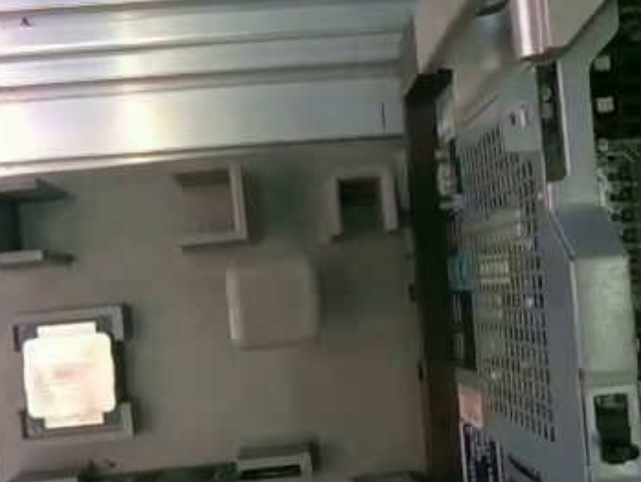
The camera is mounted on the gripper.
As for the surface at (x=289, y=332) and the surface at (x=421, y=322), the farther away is the surface at (x=421, y=322).
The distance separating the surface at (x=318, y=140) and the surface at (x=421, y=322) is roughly 10.7 centimeters.
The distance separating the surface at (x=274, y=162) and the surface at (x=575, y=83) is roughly 17.6 centimeters.
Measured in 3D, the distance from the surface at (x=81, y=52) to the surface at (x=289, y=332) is 22.6 centimeters.
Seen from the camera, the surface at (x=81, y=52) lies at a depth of 37.7 centimeters.
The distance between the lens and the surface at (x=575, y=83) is 23.1 centimeters.
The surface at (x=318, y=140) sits 38.0 centimeters from the camera.
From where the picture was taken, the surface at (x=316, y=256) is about 37.0 centimeters away.
